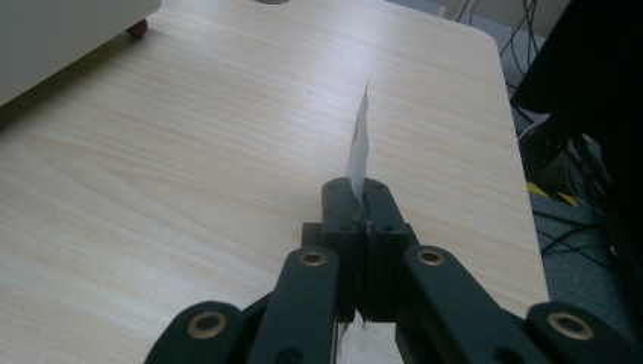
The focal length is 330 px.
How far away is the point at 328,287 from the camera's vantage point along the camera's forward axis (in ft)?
0.204

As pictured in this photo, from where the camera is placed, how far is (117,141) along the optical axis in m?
0.175

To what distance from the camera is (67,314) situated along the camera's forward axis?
4.70 inches

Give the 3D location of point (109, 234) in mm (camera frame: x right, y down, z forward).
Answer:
(-91, 23, 142)

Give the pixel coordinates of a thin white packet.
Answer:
[360,143]

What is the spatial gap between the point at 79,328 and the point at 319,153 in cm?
13.5

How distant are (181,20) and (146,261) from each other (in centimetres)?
21.4

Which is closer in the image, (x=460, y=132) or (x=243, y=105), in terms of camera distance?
(x=243, y=105)

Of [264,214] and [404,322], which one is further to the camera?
[264,214]

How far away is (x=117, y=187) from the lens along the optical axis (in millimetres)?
157

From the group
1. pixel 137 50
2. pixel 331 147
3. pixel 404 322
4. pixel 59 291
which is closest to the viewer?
pixel 404 322

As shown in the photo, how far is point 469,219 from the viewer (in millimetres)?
184

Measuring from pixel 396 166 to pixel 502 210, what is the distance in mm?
67

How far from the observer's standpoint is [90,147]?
16.9cm

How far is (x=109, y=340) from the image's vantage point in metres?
0.117

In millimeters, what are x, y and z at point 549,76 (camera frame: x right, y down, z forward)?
(771, -354, 1101)

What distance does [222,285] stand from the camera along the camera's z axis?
0.446ft

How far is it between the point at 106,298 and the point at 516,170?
237mm
